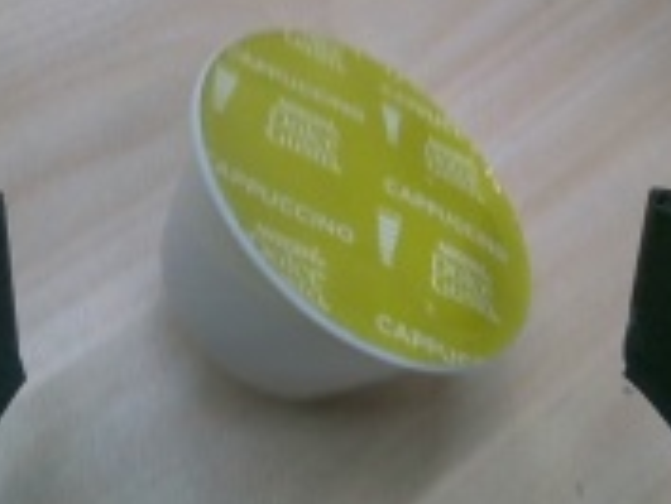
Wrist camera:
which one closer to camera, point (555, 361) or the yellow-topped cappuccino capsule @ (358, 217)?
the yellow-topped cappuccino capsule @ (358, 217)

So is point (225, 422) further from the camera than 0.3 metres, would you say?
no

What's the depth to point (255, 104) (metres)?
0.105 metres

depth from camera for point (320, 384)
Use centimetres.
11.7 centimetres

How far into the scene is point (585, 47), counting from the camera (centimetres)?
17.8 centimetres

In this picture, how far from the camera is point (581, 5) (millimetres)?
183 millimetres

